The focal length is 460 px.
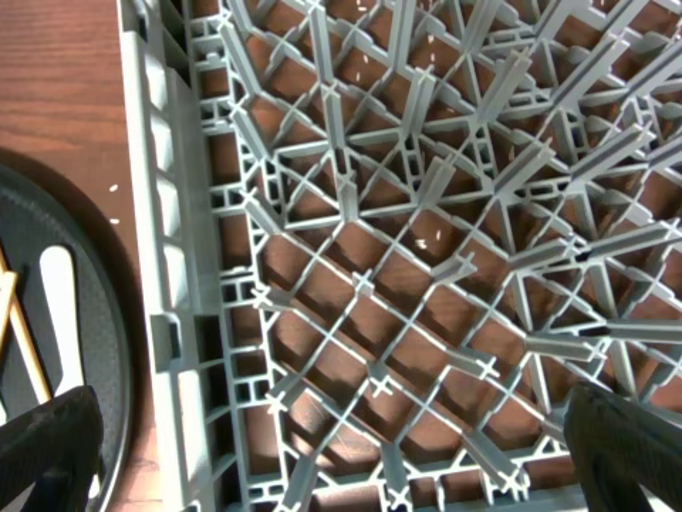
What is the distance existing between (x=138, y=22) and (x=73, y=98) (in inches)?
5.13

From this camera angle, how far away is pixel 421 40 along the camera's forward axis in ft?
1.134

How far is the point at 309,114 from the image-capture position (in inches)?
13.25

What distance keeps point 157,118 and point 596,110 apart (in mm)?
300

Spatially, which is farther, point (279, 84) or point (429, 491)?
point (279, 84)

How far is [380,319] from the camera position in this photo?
31.6 centimetres

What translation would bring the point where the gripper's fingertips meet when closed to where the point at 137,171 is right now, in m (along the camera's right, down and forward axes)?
(-0.106, -0.079, 0.148)

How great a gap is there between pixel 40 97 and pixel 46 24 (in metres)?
0.063

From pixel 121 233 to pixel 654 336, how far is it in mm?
357

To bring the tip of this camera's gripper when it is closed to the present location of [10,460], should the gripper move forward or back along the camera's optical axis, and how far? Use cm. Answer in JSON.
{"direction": "back", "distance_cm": 2.8}

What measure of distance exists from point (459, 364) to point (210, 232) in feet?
0.613

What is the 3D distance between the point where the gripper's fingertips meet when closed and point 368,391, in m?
0.222

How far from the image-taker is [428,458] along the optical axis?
300 millimetres

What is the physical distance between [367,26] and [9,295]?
329 mm

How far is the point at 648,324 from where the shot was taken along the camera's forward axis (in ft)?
0.898

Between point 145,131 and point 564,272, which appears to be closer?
point 145,131

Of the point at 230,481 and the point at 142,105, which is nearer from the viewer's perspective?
the point at 142,105

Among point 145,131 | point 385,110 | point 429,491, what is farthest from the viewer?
point 385,110

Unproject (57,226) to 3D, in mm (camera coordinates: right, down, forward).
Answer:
(-209, -21, 334)

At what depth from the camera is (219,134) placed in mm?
340

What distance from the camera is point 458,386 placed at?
0.305m

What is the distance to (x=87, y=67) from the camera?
36.0 cm

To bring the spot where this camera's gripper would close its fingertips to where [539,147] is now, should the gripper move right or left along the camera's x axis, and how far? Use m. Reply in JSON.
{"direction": "right", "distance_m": 0.111}

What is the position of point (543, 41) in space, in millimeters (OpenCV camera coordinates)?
(146, -154, 332)

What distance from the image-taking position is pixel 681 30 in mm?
338

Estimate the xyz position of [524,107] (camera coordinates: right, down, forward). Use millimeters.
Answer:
(130, -105, 326)

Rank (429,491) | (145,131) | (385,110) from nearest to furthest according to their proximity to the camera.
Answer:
(145,131) → (429,491) → (385,110)
